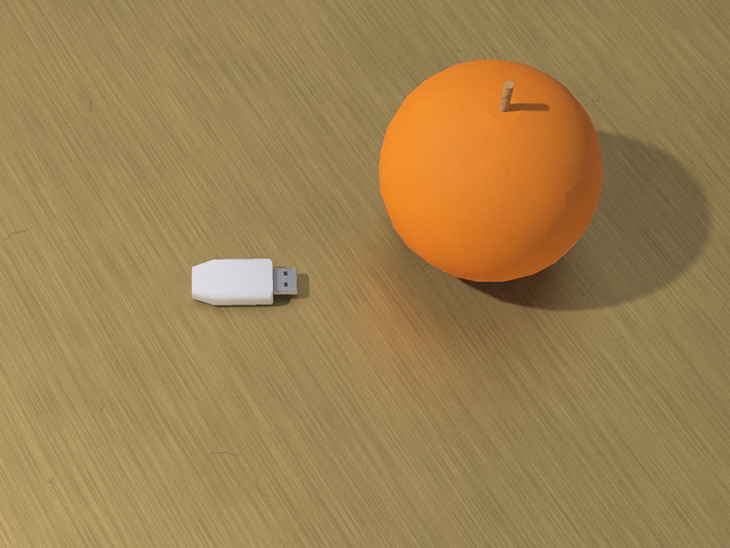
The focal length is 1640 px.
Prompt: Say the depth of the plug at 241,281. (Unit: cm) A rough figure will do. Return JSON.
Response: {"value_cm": 46}

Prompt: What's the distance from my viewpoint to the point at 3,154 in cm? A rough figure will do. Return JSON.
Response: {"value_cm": 49}

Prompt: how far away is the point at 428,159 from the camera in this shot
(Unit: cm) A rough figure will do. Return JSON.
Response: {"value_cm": 43}

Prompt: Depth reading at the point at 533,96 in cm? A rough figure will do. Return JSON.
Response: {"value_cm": 44}

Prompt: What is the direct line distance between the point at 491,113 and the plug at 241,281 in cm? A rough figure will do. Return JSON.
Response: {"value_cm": 9}

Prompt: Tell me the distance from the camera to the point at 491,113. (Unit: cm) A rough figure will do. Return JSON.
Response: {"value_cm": 43}

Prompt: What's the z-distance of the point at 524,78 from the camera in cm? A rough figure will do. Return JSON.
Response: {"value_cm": 44}

